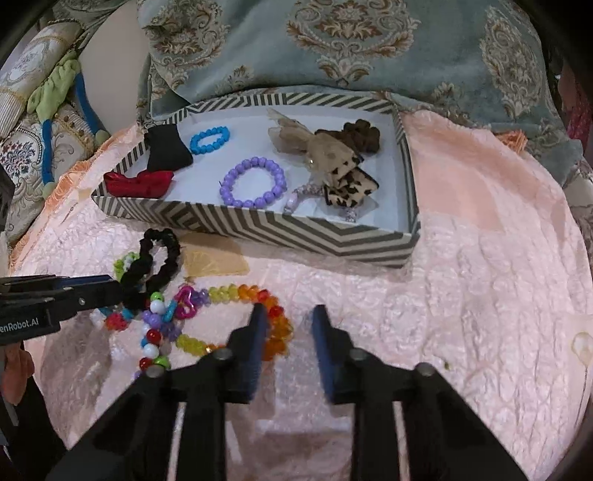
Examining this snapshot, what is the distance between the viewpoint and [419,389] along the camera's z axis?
0.188 feet

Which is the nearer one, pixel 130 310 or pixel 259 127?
pixel 130 310

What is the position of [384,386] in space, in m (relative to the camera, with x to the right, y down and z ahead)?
(0.032, 0.044, 0.060)

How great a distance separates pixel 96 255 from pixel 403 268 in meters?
0.279

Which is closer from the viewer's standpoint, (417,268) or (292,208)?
(417,268)

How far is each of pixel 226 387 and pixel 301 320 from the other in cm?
6.4

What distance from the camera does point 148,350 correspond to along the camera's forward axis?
103mm

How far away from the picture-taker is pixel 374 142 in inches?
7.64

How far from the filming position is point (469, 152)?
18.8cm

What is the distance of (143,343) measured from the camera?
0.111 meters

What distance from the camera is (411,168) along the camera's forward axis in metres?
0.136

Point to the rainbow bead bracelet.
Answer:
(237, 292)

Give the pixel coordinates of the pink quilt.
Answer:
[482, 296]

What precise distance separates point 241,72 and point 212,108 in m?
0.079

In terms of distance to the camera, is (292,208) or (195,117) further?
(195,117)

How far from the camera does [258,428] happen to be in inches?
3.35

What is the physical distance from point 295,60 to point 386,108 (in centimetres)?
16.0

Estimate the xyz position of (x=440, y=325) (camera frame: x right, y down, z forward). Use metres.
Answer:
(0.089, 0.042, 0.104)

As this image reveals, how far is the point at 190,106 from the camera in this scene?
0.981 feet
